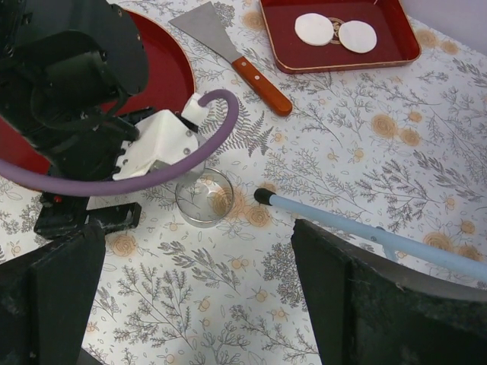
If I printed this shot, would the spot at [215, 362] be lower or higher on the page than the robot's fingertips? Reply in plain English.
The spot at [215, 362] is lower in the shot.
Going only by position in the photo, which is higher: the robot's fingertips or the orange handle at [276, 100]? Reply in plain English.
In the photo, the orange handle at [276, 100] appears higher than the robot's fingertips.
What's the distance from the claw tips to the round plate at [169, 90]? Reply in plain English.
Estimated at 0.362 meters.
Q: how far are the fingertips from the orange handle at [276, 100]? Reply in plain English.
Roughly 0.358 meters.
